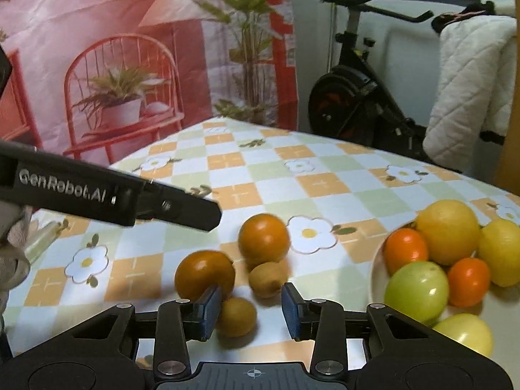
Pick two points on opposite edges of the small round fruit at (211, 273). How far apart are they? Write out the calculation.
Actual span ≈ 4.2 cm
Edges: (174, 278), (235, 271)
Span in pixels = sqrt((235 - 174)^2 + (278 - 271)^2) = 61 px
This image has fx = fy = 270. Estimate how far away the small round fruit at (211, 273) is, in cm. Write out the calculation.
Distance = focal length * actual span / span in pixels = 270 * 4.2 / 61 = 18.6 cm
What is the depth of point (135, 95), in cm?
77.7
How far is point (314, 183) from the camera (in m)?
0.328
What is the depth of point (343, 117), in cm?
113.8
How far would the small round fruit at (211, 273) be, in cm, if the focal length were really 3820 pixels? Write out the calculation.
Distance = focal length * actual span / span in pixels = 3820 * 4.2 / 61 = 263.0 cm
